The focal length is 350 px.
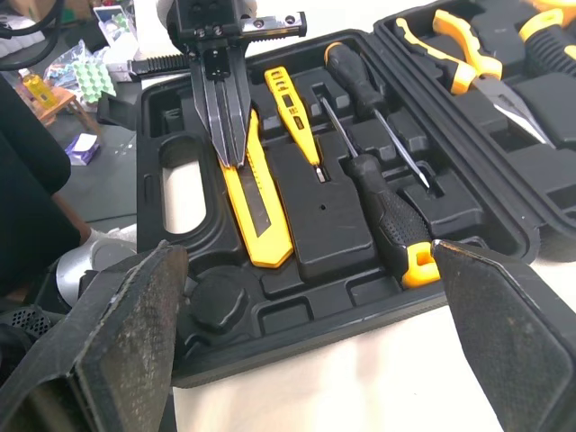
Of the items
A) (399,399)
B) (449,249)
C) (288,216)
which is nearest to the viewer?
(449,249)

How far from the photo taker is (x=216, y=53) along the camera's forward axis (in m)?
0.216

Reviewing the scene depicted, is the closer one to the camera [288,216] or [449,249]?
[449,249]

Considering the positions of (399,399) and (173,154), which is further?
(173,154)

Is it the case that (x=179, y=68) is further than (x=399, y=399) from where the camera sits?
Yes

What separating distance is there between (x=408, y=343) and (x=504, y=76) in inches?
7.39

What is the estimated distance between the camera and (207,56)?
215mm

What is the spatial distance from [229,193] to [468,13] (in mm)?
241

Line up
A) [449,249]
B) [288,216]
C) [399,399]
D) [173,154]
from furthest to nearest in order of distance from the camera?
[173,154] > [288,216] > [399,399] > [449,249]

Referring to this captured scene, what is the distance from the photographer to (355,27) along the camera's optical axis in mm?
328

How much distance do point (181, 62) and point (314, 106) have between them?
0.096m

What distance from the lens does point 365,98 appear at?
23.0 centimetres

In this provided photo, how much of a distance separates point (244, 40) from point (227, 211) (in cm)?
10.5

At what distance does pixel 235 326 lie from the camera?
165 mm

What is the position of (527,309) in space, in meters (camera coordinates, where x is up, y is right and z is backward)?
(-0.016, 0.042, -0.062)

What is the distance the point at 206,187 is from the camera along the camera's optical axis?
205 mm

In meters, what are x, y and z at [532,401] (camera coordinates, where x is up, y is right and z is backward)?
(-0.032, 0.043, -0.062)

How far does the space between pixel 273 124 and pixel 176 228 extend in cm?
9.1

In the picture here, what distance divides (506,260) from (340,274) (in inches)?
4.01

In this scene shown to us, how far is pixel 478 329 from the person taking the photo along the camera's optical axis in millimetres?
78

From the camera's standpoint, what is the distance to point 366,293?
0.164 m

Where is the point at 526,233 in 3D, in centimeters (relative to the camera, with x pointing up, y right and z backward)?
(-0.7, 10.5, -15.4)

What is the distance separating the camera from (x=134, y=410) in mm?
63
